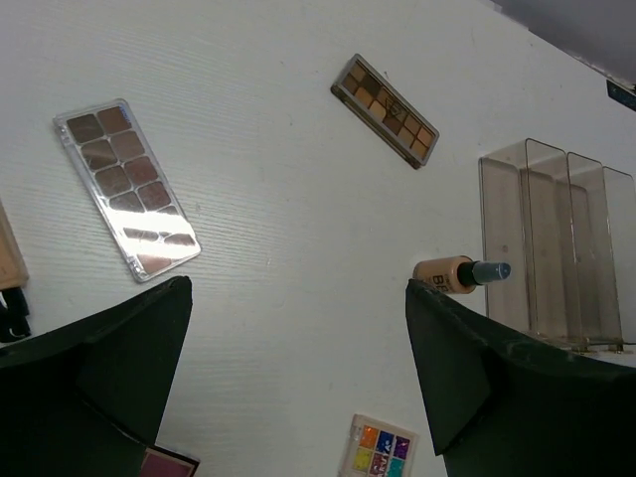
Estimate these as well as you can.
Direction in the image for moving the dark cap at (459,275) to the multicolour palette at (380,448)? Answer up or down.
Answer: down
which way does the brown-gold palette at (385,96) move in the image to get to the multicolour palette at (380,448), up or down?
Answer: down
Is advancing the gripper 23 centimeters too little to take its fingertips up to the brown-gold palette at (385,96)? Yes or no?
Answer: yes
